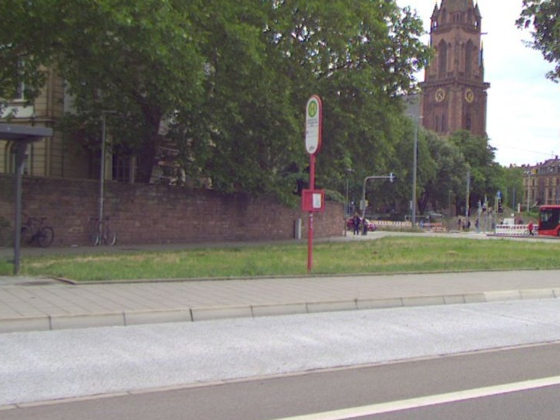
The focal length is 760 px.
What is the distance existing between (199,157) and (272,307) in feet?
65.2

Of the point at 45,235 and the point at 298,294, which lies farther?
the point at 45,235

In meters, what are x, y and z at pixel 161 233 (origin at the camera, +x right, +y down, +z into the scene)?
(-4.78, 0.91, 30.49)

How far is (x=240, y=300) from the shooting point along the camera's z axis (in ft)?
37.9

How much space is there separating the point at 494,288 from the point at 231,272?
5.08 metres

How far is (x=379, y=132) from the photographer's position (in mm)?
37733

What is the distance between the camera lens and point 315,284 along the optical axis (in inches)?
552

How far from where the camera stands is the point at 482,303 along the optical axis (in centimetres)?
1346

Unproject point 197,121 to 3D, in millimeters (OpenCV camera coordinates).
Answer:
(-3157, -3250, 28834)

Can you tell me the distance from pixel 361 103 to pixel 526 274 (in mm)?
20816

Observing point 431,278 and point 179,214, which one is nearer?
point 431,278

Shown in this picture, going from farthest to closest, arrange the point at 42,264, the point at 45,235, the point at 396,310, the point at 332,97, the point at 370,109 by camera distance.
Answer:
the point at 332,97
the point at 370,109
the point at 45,235
the point at 42,264
the point at 396,310

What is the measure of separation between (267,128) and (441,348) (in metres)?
23.7

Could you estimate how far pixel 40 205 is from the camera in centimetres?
2491

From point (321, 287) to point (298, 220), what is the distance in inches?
1142

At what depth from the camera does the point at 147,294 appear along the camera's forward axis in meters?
11.8

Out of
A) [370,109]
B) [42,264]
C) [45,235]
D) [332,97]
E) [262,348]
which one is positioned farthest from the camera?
[332,97]

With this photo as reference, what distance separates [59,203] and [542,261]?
15572 mm

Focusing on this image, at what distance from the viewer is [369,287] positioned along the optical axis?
45.3 feet

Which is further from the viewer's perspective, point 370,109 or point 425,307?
point 370,109

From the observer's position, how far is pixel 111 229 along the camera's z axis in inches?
1093

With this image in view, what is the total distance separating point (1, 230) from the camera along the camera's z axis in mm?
23125

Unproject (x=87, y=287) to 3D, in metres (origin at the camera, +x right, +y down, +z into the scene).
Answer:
(-3.17, 1.23, 12.39)
